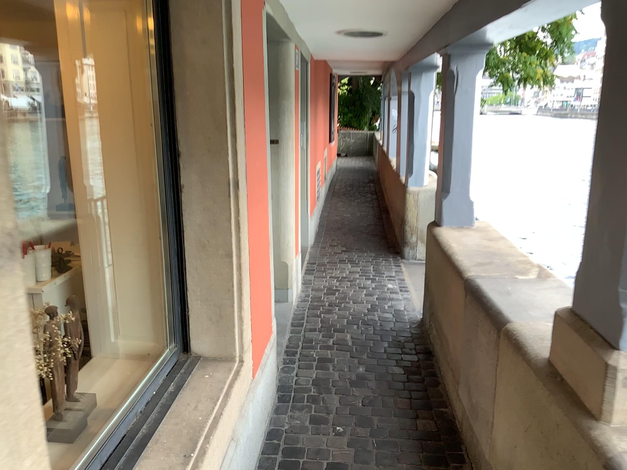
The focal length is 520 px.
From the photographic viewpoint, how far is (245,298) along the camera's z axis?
6.66 ft

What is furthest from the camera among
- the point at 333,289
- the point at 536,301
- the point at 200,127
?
the point at 333,289

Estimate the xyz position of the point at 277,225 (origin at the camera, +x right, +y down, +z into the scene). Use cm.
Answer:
(-21, -7, 355)

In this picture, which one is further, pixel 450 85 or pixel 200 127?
pixel 450 85

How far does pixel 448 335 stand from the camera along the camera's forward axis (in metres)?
2.76

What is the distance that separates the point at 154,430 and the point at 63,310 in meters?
0.47

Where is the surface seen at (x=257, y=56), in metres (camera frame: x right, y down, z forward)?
(-0.21, -0.75, 2.19)

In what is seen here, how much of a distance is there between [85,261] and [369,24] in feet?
8.27

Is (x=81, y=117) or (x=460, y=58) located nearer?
(x=81, y=117)

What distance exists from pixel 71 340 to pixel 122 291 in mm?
444

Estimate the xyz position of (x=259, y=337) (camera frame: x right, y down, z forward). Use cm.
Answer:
(-22, 47, 239)

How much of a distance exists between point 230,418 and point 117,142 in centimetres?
109

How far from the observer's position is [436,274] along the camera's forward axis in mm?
3213

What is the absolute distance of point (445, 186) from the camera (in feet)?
11.2

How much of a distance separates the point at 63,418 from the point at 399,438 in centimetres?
147

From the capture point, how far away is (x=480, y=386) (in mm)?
2133

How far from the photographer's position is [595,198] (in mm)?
1382

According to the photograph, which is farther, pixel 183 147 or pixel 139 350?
pixel 139 350

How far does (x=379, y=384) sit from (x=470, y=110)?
1.77 metres

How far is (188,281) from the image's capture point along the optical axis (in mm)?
1988

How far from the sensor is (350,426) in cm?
252

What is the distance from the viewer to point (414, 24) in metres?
3.57

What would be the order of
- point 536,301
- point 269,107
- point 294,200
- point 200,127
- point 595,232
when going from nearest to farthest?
point 595,232 < point 200,127 < point 536,301 < point 269,107 < point 294,200
